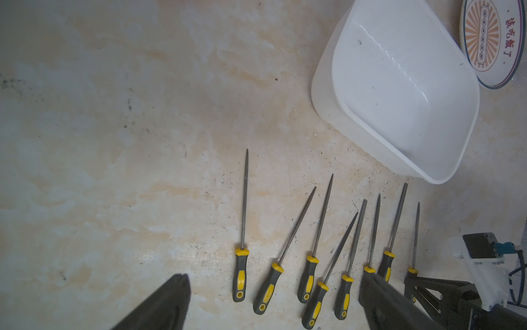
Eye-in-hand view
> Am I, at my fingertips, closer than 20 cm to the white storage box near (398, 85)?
no
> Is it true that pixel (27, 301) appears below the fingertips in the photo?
yes
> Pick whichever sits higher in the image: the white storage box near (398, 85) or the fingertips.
the white storage box near (398, 85)
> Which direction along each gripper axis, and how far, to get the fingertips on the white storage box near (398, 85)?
20.4 cm right, then 7.1 cm up, then 24.9 cm forward
